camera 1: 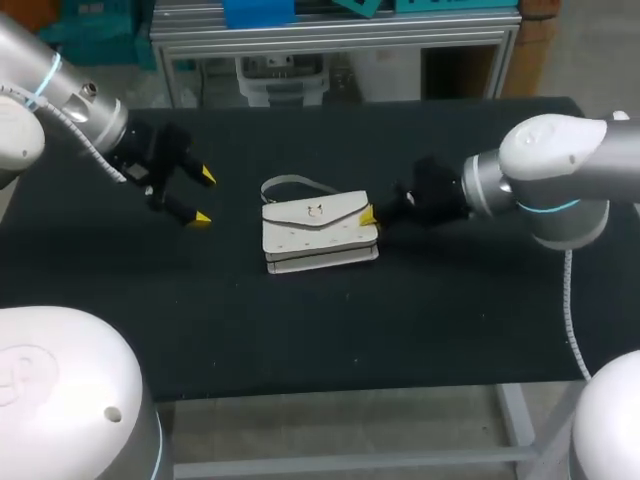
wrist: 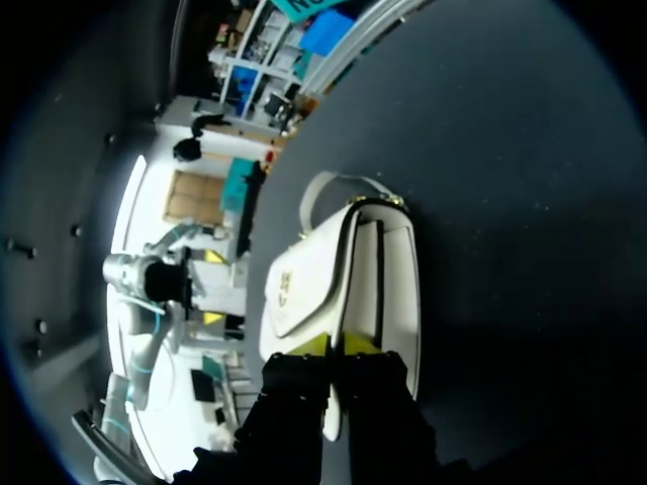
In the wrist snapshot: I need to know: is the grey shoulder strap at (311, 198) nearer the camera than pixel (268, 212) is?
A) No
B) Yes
B)
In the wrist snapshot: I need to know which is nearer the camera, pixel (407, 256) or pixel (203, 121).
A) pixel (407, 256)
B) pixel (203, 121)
A)
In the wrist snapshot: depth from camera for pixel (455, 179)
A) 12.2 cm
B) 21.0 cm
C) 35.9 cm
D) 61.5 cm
A)
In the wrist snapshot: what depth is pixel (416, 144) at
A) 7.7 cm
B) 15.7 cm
B)
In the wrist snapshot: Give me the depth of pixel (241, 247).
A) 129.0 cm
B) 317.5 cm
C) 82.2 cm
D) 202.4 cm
A)
